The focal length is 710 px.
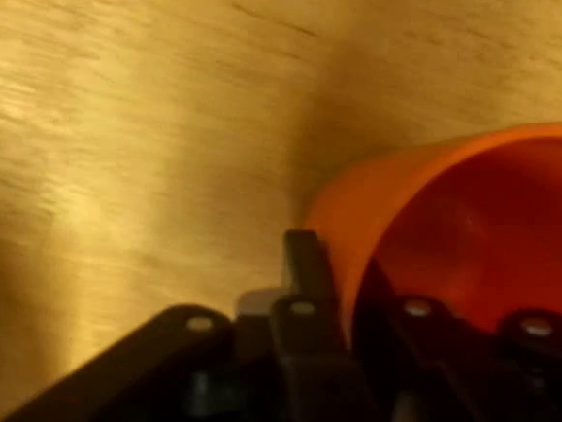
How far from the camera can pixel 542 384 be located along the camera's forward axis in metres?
0.12

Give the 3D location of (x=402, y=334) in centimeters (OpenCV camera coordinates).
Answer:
(2.0, 2.1, 12.4)

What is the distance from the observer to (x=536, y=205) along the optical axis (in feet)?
0.64

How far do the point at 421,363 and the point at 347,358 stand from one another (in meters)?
0.01

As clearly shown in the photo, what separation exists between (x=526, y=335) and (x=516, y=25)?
0.384 ft

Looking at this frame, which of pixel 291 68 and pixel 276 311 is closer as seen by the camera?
pixel 276 311

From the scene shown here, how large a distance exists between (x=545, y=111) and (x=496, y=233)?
0.129 ft

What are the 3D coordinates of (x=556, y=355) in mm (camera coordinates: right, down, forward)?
(43, 23, 120)

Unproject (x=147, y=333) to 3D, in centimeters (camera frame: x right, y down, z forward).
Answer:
(-2.2, 2.0, 11.7)

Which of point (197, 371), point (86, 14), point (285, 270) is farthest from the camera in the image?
point (86, 14)

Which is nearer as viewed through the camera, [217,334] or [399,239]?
[217,334]

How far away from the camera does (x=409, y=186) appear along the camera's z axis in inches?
5.55

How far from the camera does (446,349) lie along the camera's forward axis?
4.62 inches

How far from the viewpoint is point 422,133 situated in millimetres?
217

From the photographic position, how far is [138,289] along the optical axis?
0.719 feet

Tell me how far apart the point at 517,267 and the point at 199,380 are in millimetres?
125

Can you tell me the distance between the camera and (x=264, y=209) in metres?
0.22

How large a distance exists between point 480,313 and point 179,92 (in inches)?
4.42

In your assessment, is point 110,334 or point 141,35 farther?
point 110,334

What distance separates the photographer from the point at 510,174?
19.6 cm

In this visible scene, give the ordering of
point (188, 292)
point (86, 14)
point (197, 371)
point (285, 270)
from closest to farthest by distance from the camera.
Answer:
point (197, 371) → point (285, 270) → point (86, 14) → point (188, 292)

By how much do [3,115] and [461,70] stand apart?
0.439 feet

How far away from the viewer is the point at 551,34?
21.4 centimetres
